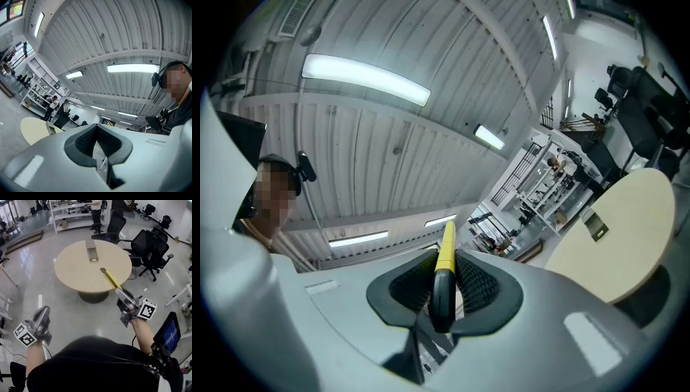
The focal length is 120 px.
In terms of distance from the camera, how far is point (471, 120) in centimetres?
194.1

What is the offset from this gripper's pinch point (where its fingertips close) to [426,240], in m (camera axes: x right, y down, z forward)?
(-0.779, 1.825, 4.183)

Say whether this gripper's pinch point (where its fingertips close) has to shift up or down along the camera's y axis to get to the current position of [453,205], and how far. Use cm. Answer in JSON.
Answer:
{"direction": "down", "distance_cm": 34.7}

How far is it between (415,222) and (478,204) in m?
2.698

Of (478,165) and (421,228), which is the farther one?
(421,228)

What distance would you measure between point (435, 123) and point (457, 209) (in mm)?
3440

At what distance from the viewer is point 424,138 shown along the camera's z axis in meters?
1.717

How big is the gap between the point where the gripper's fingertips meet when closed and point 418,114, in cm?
158.2

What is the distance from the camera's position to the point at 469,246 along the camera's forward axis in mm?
4302

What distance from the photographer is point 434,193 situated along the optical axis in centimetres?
283.7

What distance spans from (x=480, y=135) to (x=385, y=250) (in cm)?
411.0

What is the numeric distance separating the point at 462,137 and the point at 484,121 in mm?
791

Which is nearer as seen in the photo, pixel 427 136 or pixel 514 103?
pixel 427 136

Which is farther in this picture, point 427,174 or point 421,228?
point 421,228

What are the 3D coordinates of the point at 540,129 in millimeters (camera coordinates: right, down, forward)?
(2945, -1948, 2691)

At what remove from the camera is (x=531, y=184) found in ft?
24.979

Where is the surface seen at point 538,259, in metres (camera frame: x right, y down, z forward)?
(2.411, 1.776, 2.275)

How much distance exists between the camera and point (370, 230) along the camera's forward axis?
2365mm

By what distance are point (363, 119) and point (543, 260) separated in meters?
4.307

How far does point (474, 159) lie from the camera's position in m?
2.845

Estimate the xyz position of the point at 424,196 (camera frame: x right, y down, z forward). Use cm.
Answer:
(-51.6, 9.5, 272.0)

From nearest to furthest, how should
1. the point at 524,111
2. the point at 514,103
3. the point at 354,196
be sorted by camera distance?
1. the point at 354,196
2. the point at 514,103
3. the point at 524,111

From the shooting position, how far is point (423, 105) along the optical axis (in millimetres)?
1045

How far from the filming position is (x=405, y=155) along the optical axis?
1.723 metres

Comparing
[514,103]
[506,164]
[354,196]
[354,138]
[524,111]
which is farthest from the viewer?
[506,164]

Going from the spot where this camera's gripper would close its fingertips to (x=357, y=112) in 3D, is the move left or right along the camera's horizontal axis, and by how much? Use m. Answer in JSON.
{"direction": "left", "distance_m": 0.998}

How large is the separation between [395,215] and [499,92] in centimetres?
340.8
